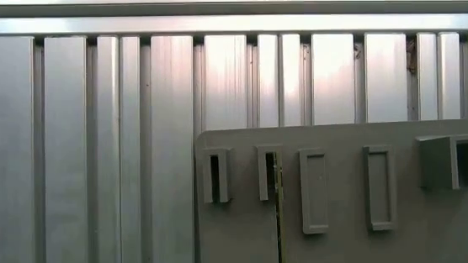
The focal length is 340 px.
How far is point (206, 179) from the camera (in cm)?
21.8
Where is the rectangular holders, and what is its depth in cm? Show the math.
Pixel: (378, 186)
Opposite edges: (378, 146), (383, 230)
Apparent size = sqrt((383 - 378)^2 + (230 - 146)^2) = 84 px
True size: about 5.7 cm
Distance from the camera = focal length * true size / apparent size = 340 * 5.7 / 84 = 23.1 cm
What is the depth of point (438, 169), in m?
0.215
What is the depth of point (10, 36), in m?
0.247
